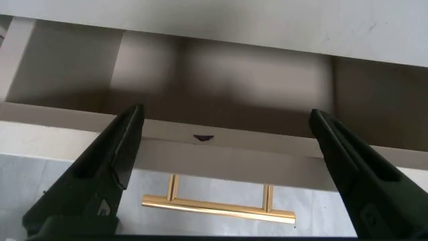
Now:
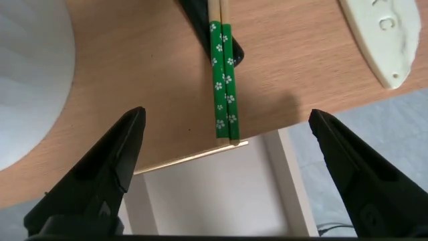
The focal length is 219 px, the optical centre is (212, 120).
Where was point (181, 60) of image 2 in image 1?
out of view
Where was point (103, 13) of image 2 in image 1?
out of view
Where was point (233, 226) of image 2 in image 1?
out of view
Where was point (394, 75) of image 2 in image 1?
out of view
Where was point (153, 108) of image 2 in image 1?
out of view
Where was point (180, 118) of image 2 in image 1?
out of view
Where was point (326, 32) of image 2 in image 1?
out of view
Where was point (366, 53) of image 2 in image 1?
out of view
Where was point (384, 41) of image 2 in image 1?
out of view
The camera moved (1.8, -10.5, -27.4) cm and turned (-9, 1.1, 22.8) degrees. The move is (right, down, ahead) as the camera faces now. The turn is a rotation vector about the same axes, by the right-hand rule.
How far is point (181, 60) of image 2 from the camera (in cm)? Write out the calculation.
Same point in image 1: out of view, so can't triangulate
Depth ≈ 16.5 cm
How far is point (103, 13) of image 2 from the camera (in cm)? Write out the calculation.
Same point in image 1: out of view, so can't triangulate
Depth ≈ 17.0 cm
